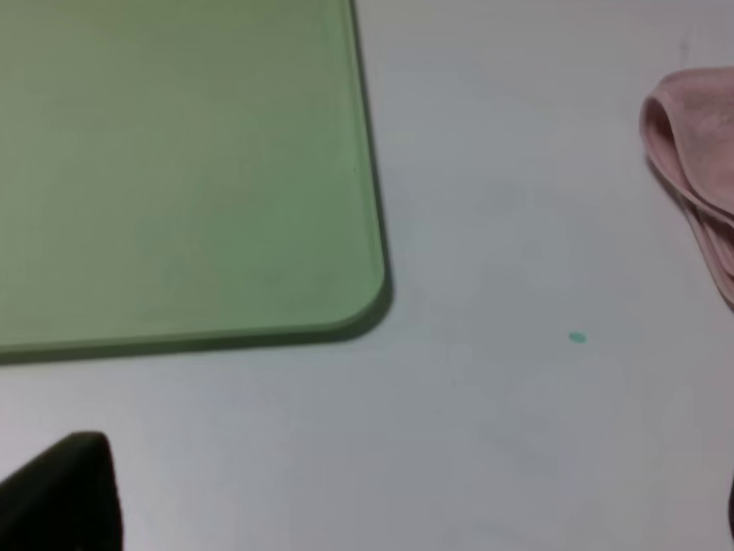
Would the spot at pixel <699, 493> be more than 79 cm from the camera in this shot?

No.

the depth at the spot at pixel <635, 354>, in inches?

16.3

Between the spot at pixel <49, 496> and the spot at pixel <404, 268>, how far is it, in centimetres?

34.4

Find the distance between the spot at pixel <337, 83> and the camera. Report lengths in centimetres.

52.2

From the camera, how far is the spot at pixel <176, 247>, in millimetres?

442

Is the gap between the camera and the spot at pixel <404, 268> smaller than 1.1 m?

Yes.

